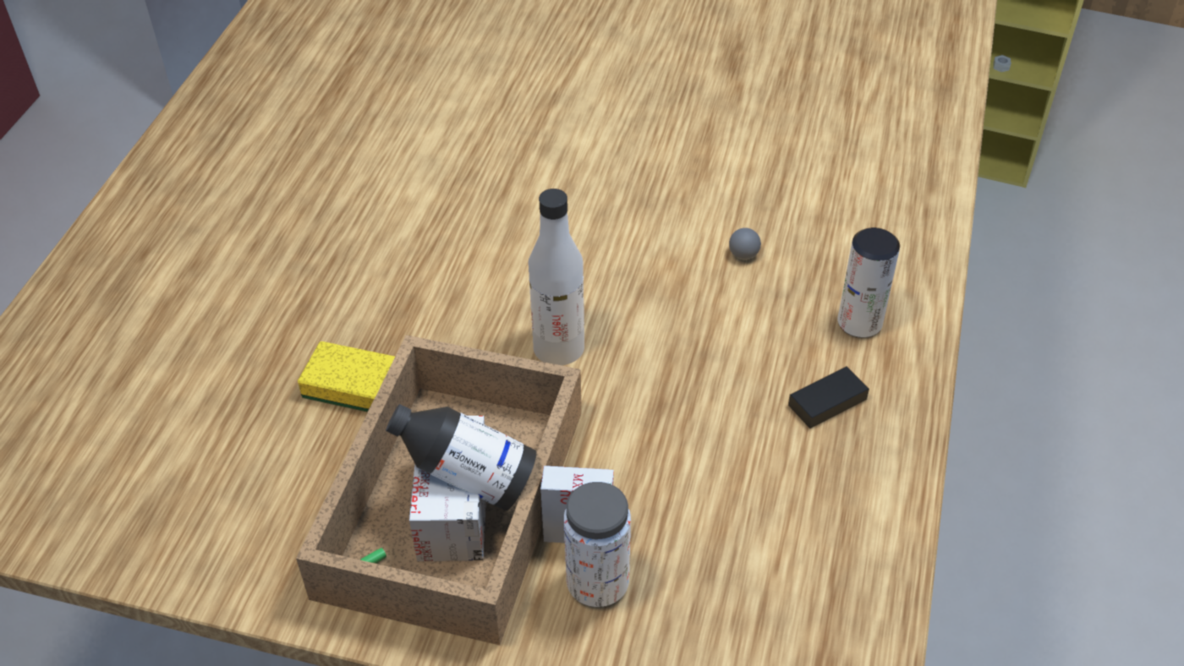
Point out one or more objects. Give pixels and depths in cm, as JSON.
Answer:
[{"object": "sponge", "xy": [343, 375], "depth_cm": 148.3}, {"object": "jar", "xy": [597, 543], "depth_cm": 122.9}]

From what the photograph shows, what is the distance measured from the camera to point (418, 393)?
4.921 ft

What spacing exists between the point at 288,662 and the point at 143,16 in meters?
1.955

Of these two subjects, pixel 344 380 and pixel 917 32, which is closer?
pixel 344 380

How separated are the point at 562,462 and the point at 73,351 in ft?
1.972

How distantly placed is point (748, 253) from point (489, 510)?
473mm

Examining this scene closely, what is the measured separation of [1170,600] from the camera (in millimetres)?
2219

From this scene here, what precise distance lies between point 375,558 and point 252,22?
1.007 meters

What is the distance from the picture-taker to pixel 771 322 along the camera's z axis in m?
1.575

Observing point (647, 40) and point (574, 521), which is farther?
point (647, 40)

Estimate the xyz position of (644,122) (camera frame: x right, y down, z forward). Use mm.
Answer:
(73, -290, 1833)

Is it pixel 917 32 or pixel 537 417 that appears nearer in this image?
pixel 537 417

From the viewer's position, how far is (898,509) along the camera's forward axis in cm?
139.1

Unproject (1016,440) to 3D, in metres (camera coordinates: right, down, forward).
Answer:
(0.785, 0.199, 2.451)

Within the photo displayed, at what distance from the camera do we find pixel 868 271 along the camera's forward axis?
4.835 ft

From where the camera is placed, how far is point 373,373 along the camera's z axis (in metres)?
1.486

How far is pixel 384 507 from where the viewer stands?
139.4cm

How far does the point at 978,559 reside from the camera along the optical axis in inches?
89.61
